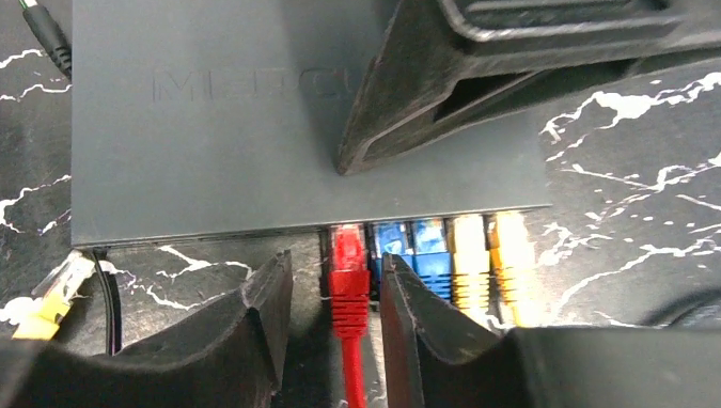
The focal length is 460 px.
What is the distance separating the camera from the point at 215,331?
0.082 meters

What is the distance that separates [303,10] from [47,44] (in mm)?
97

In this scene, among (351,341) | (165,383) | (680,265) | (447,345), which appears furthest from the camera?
(680,265)

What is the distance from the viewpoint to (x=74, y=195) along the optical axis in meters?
0.137

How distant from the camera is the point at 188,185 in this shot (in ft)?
0.477

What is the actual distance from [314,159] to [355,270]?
0.040 meters

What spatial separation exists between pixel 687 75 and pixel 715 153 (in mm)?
40

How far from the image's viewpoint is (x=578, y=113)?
0.678 ft

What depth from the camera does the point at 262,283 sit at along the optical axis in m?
0.113

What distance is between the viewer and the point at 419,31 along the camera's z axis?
0.084m

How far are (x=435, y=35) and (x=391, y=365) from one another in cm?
8.0

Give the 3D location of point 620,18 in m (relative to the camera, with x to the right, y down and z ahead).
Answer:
(0.046, -0.033, 0.082)

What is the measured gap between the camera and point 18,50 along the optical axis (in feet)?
0.552

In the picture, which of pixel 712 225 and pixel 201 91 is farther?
pixel 712 225

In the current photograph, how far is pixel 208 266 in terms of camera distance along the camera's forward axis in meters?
0.165

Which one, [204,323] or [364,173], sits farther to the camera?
[364,173]

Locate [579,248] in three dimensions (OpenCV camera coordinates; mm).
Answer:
(92, 19, 193)

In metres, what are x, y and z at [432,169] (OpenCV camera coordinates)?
(0.025, -0.012, 0.163)

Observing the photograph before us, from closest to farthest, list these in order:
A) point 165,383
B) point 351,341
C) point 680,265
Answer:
point 165,383, point 351,341, point 680,265

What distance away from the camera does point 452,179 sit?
0.163 meters

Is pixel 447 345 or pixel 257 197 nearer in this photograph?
pixel 447 345

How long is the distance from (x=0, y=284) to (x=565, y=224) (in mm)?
211

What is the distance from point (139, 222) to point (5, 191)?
0.059 metres
